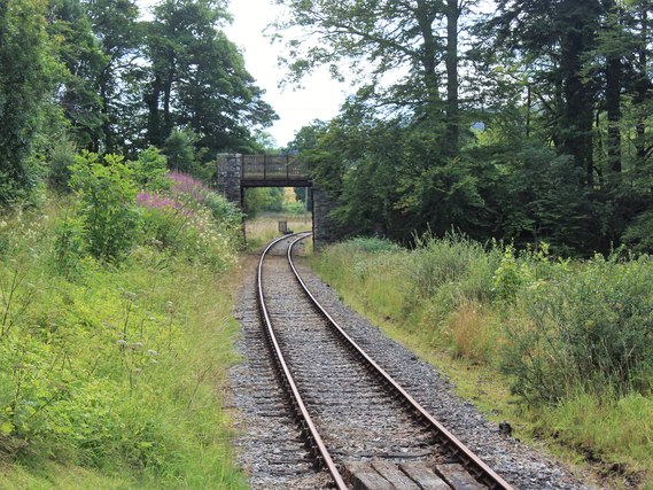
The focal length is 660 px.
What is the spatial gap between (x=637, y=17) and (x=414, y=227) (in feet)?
34.1

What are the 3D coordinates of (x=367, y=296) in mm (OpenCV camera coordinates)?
(1093, 1370, 17497)

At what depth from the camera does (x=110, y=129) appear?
48.6 m

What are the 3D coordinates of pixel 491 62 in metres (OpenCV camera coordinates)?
(6.44, -7.11, 25.82)

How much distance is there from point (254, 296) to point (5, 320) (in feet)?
42.4

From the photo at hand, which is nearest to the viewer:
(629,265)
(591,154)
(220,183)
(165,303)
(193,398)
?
(193,398)

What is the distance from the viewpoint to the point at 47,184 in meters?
20.1

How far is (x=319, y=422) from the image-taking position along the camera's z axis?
746 centimetres

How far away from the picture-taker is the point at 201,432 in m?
6.57

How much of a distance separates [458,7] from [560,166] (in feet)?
26.3

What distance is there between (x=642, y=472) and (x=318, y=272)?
2055 centimetres

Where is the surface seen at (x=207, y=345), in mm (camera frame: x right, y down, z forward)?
(-1783, 1509, 9799)

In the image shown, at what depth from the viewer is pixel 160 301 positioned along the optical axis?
10.8 metres

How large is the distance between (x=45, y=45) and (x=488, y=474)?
14055mm

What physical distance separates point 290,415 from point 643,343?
4.08 meters

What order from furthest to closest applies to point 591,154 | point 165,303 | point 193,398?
point 591,154
point 165,303
point 193,398

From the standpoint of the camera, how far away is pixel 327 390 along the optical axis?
29.3 ft

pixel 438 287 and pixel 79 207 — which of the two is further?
pixel 438 287

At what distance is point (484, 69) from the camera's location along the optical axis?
25688 mm

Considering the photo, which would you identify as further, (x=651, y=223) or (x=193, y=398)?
(x=651, y=223)

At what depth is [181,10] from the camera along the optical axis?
166 feet

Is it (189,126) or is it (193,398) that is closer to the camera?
(193,398)

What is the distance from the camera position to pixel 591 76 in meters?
23.0
